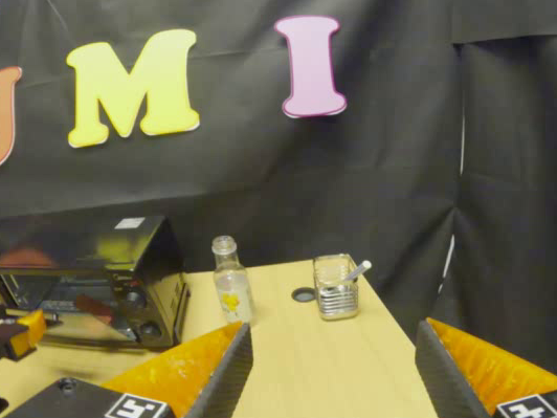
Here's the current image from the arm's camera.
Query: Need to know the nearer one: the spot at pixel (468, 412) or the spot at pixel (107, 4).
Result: It looks like the spot at pixel (468, 412) is nearer.
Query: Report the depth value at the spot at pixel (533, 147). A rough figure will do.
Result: Around 0.59 m.
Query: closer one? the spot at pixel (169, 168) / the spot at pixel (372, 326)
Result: It looks like the spot at pixel (372, 326) is nearer.
